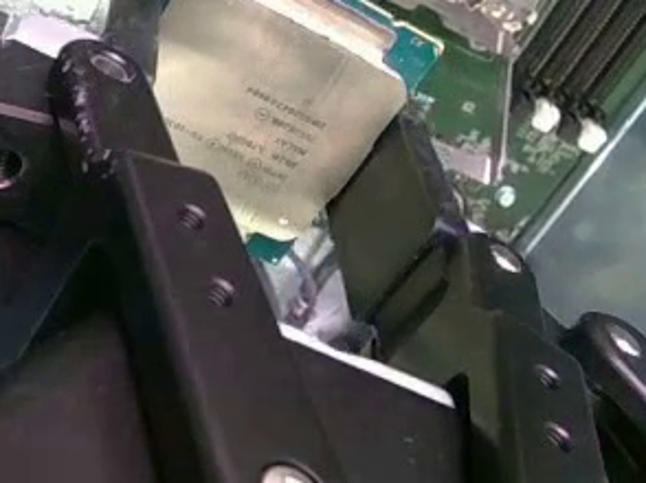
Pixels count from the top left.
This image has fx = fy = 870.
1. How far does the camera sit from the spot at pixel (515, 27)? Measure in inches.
About 12.0 inches
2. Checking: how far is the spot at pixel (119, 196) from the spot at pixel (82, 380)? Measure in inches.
About 0.8 inches
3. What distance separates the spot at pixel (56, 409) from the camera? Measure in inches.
About 2.7 inches
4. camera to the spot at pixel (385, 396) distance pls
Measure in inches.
About 3.7 inches
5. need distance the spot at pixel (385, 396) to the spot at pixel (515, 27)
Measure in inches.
About 9.4 inches
